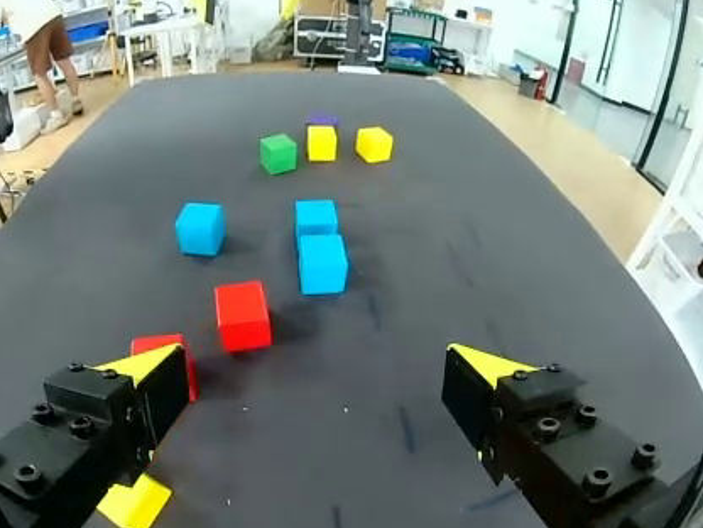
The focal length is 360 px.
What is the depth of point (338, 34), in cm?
329.2
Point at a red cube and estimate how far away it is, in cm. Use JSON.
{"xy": [244, 329], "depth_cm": 19.6}
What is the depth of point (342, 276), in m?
0.243
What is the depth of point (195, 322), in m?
0.222
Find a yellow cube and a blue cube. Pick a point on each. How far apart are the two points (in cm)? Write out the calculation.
Yellow cube: pixel (372, 143), depth ≈ 39.5 cm
Blue cube: pixel (200, 227), depth ≈ 25.5 cm
Offset in the image plane ≈ 17.3 cm
Depth offset = 39.5 - 25.5 = 14.0 cm
Distance = √(offset in the image plane² + depth offset²) = √(17.3² + 14.0²) = 22.3 cm
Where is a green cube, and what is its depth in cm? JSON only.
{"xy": [277, 148], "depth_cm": 36.1}
